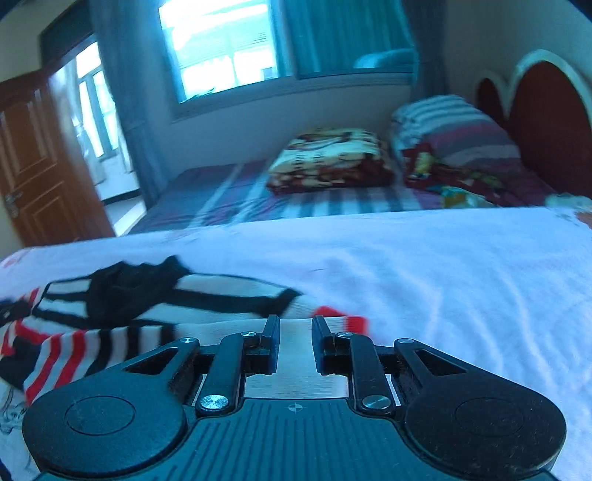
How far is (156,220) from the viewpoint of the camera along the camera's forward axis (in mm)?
1163

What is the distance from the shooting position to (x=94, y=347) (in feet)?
0.634

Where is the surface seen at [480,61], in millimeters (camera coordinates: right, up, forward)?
(1102, 1159, 1049)

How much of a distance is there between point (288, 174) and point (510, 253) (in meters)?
0.944

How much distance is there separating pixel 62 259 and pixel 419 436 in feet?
1.923

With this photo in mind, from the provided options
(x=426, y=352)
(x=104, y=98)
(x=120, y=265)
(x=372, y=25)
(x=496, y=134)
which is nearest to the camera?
(x=426, y=352)

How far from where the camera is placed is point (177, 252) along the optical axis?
0.313 metres

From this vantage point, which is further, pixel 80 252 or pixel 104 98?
pixel 104 98

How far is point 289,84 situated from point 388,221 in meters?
1.493

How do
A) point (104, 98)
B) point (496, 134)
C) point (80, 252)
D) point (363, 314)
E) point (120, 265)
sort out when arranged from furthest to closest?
point (104, 98), point (496, 134), point (80, 252), point (120, 265), point (363, 314)

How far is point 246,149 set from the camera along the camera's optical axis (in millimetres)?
1614

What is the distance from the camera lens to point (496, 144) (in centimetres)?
80.9

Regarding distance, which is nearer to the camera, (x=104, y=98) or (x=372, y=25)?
(x=372, y=25)

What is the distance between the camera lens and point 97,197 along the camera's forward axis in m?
2.022

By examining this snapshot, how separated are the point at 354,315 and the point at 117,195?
4028 mm

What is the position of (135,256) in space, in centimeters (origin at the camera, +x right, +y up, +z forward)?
(-21.9, -0.1, 32.9)

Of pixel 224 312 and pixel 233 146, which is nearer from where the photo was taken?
pixel 224 312

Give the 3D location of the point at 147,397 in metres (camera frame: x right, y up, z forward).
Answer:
(-0.036, -0.034, 0.052)

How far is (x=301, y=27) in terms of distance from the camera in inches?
49.49

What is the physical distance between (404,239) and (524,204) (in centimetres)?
85.5

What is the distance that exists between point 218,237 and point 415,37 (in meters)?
1.614

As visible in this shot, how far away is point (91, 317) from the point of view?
235 millimetres

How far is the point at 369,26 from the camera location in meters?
1.291
